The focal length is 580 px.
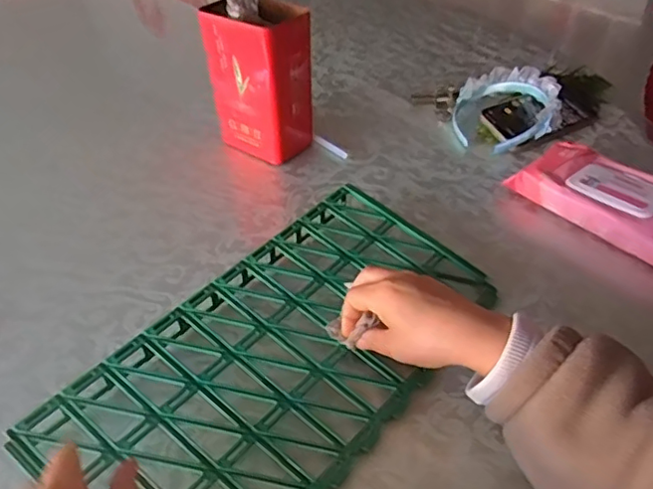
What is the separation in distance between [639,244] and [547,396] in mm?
269

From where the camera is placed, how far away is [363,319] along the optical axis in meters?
0.464

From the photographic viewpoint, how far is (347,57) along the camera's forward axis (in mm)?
880

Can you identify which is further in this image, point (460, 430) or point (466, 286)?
point (466, 286)

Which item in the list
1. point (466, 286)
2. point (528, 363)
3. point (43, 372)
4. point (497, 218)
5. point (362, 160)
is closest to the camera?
point (528, 363)

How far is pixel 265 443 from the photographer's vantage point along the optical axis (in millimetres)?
422

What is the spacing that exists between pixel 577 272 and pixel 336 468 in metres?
0.323

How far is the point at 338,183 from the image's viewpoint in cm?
67.0

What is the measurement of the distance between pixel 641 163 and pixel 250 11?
0.488 metres

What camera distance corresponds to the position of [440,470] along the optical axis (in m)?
0.420

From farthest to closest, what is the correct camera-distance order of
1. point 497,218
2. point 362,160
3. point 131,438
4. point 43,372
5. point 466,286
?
1. point 362,160
2. point 497,218
3. point 466,286
4. point 43,372
5. point 131,438

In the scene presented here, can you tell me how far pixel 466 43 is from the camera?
0.913m

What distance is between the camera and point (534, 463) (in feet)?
1.234

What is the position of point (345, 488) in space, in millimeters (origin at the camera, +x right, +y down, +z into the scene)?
(14, 177, 410)

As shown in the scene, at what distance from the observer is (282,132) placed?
2.237ft

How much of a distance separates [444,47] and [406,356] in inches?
24.54

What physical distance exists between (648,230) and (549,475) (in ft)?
0.970

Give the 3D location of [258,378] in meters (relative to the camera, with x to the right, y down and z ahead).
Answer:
(-0.053, 0.106, 0.457)

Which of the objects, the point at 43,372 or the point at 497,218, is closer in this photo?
the point at 43,372

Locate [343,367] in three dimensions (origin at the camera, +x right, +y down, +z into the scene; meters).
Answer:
(0.015, 0.101, 0.472)

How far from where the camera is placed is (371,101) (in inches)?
31.47

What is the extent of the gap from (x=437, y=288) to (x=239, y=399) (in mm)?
172

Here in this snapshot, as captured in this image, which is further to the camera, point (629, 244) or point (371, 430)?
point (629, 244)
